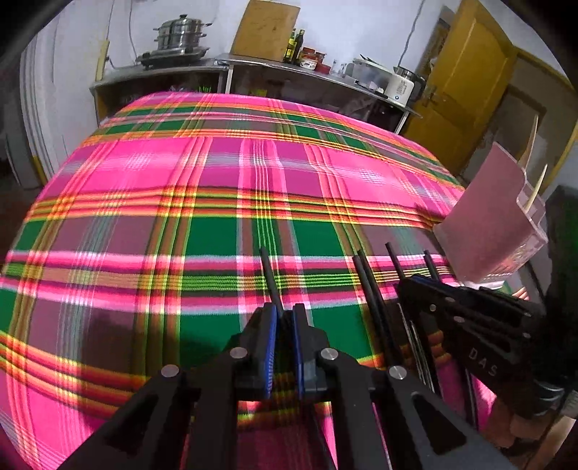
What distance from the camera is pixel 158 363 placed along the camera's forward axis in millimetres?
93

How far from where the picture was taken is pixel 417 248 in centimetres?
19.6

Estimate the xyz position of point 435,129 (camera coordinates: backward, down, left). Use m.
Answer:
(-1.141, -0.881, -1.068)

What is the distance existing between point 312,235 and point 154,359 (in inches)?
5.50

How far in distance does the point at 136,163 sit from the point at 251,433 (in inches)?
9.73

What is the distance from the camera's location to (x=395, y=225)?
0.683 feet

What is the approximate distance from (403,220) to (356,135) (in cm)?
22.5

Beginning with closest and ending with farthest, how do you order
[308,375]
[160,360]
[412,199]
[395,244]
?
1. [308,375]
2. [160,360]
3. [395,244]
4. [412,199]

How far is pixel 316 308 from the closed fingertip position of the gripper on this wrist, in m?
0.020

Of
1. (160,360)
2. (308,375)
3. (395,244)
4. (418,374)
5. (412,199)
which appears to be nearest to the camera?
(308,375)

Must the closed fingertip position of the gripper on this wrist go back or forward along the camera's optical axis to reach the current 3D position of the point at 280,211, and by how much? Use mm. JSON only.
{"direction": "forward", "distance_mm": 49}

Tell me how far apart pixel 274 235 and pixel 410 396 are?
13.5cm

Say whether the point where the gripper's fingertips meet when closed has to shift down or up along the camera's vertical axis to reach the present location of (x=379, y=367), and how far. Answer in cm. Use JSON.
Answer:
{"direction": "down", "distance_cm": 3.9}

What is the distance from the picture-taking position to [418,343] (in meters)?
0.136

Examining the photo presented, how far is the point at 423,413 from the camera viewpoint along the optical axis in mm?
48

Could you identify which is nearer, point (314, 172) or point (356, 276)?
point (356, 276)

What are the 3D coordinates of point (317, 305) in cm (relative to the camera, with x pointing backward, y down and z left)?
(-13.8, 3.3, -2.0)

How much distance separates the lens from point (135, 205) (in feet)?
0.479

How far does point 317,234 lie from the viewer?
0.175m

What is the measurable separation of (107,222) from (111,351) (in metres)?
0.099

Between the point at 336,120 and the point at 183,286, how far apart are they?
1.365 ft

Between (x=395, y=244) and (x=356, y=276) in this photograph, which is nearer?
(x=356, y=276)

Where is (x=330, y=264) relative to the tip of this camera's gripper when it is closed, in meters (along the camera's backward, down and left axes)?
(-0.029, -0.026, -0.032)

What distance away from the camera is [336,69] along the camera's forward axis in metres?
1.051

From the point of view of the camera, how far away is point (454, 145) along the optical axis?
1.255 metres

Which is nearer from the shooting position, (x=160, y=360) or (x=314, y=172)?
(x=160, y=360)

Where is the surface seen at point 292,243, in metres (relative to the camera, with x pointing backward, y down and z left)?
(-0.163, -0.007, -0.004)
